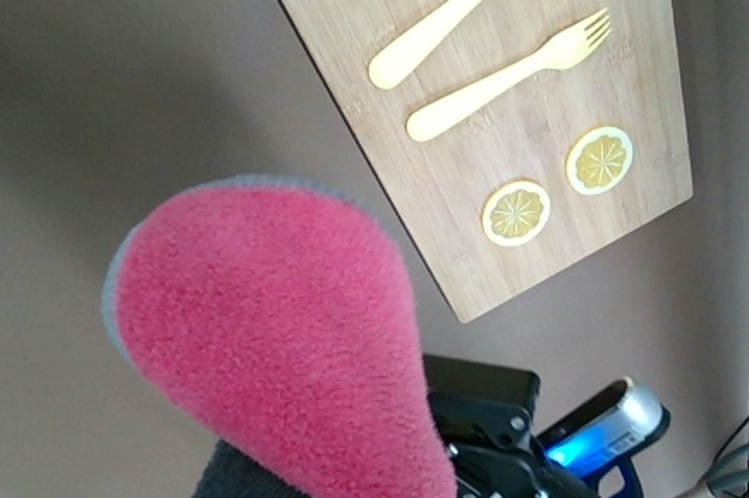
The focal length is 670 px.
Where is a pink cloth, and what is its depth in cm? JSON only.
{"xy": [274, 342], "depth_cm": 16.0}
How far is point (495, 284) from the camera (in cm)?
58.7
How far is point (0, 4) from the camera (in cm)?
34.4
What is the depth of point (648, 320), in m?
0.699
